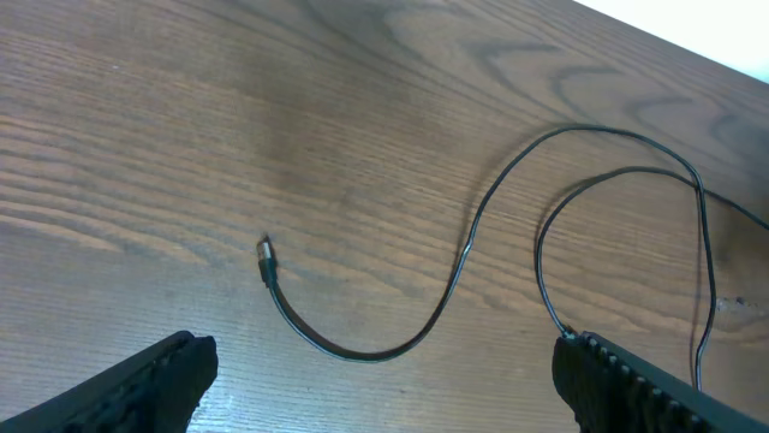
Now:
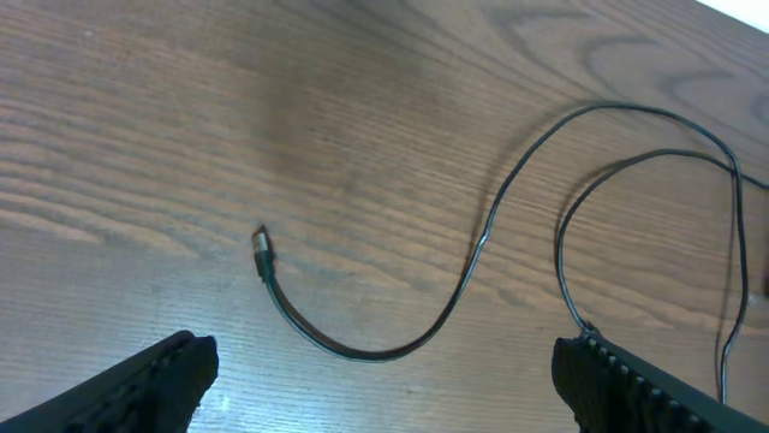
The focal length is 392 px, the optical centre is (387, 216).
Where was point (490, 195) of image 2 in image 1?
[473, 208]
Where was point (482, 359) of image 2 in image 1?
[469, 360]
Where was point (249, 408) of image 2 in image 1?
[252, 406]
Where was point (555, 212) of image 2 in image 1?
[534, 224]
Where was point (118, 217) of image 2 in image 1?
[136, 228]
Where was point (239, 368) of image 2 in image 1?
[243, 368]
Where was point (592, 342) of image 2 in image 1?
on the gripper
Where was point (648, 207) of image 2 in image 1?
[619, 219]
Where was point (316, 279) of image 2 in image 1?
[315, 285]
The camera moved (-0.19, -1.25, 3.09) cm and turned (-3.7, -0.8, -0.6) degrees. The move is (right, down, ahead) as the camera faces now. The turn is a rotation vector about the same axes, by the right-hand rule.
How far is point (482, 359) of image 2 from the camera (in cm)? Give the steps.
Match in image 1: (469, 360)
Lens distortion: small
With the camera's turn undone = (469, 360) rotated by (3.7, 0.8, 0.6) degrees = (472, 333)
Disparity in y = 333 − 359 = -26 px
Pixels from centre = 333 − 216 = 117 px
Depth = (focal length × move down − pixels from centre × move ahead) ÷ disparity = (392 × (-1.25) − 117 × 3.09) ÷ (-26) = (-490 − 361.53) ÷ (-26) = -851.53 ÷ (-26) = 32.8 cm
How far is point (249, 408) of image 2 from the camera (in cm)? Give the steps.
Match in image 1: (252, 406)
Lens distortion: small
With the camera's turn undone = (252, 406) rotated by (3.7, 0.8, 0.6) degrees = (260, 374)
Disparity in y = 374 − 408 = -34 px
Pixels from centre = 374 − 216 = 158 px
Depth = (focal length × move down − pixels from centre × move ahead) ÷ disparity = (392 × (-1.25) − 158 × 3.09) ÷ (-34) = (-490 − 488.22) ÷ (-34) = -978.22 ÷ (-34) = 28.8 cm
